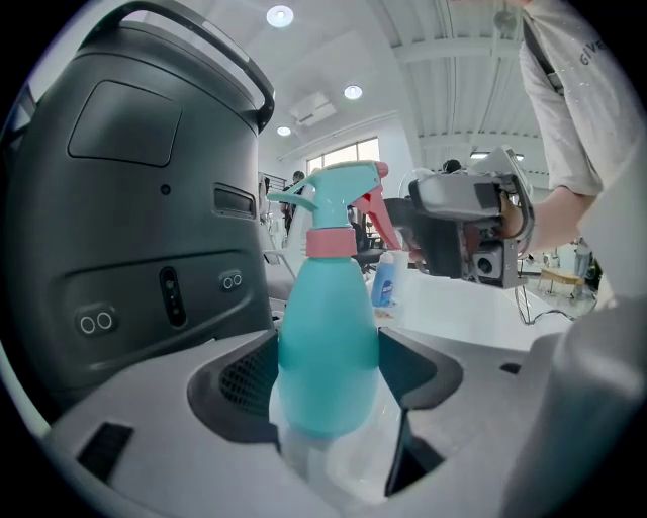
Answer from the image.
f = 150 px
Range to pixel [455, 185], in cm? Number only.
7.2

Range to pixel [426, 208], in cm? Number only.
8.4

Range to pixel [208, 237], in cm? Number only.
22.2

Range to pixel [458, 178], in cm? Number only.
7.0

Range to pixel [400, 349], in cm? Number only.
6.2

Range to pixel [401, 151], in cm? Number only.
362.7

